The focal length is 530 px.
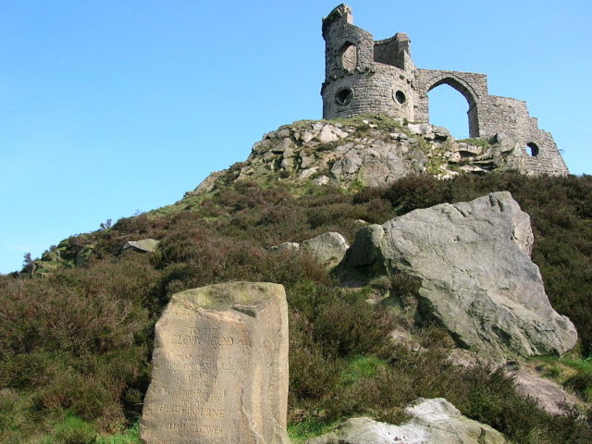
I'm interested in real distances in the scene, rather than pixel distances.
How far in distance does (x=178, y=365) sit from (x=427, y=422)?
2.57 metres

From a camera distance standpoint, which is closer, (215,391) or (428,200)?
(215,391)

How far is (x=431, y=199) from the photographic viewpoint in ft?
49.9

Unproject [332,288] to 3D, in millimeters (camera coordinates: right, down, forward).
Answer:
(621, 1123, 8930)

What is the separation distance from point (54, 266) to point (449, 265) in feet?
47.4

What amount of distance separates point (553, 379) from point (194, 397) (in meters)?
5.37

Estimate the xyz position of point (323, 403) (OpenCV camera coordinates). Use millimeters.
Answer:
(306, 2035, 5887)

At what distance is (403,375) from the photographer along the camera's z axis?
21.0 ft

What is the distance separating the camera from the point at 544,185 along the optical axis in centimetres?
1684

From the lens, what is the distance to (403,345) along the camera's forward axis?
7430mm

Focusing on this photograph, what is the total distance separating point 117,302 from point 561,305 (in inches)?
303

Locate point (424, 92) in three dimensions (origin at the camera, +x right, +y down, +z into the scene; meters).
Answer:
(8.07, -8.12, 33.09)

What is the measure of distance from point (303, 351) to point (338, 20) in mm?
28660

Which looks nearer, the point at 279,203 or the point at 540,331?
the point at 540,331

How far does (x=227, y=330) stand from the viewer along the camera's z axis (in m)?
5.04

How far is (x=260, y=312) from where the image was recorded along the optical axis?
5.06 m

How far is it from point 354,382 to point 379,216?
8.35 metres

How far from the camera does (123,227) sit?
64.4ft

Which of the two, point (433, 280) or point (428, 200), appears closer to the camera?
point (433, 280)

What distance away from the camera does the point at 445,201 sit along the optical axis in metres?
15.0

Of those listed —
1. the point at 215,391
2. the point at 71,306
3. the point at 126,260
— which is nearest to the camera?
the point at 215,391

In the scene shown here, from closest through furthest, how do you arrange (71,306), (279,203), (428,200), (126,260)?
1. (71,306)
2. (126,260)
3. (428,200)
4. (279,203)

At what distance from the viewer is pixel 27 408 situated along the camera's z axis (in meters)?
6.16
